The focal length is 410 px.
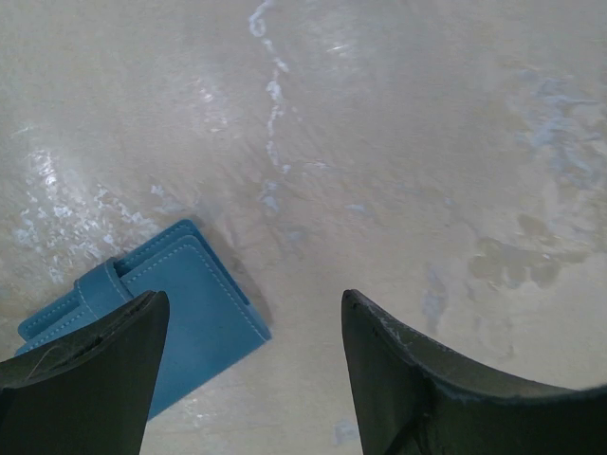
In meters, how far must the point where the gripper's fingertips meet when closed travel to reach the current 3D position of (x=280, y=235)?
0.075

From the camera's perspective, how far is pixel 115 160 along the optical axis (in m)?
0.197

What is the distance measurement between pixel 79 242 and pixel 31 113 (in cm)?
6.6

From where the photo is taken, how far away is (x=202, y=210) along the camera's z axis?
0.208m

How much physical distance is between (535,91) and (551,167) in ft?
0.144

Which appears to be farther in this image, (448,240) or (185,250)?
(448,240)

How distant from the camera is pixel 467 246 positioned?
0.239 m

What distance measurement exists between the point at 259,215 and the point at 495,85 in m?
0.146

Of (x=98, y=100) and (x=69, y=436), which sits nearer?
(x=69, y=436)

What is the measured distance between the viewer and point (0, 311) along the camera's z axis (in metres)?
0.196

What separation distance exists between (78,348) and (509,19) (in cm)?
25.2

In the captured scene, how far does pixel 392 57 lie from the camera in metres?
0.216

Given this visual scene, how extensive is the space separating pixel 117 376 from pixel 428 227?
7.20 inches

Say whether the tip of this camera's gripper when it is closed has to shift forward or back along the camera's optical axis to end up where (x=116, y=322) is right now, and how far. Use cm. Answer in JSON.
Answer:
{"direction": "back", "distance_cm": 4.5}

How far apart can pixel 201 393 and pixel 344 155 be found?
0.153 meters

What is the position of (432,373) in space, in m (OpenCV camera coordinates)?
(0.024, 0.027, 0.078)

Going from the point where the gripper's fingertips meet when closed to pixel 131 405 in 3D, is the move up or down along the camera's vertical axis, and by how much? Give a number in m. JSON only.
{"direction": "down", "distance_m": 0.021}

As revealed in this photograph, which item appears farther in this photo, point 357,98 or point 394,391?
point 357,98

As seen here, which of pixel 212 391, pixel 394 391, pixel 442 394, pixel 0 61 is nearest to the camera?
pixel 442 394

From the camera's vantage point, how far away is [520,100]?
233mm

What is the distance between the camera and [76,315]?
0.186 meters

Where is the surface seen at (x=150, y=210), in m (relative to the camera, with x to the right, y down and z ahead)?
(-0.079, -0.009, 0.203)

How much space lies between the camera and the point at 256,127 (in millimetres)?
208

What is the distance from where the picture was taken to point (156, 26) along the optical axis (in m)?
0.192

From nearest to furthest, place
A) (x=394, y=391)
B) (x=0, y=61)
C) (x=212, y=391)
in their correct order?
1. (x=394, y=391)
2. (x=0, y=61)
3. (x=212, y=391)

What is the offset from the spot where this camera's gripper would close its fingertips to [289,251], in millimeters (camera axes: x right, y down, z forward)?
(11, -13, 73)

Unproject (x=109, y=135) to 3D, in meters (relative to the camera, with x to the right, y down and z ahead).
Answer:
(-0.096, -0.046, 0.195)
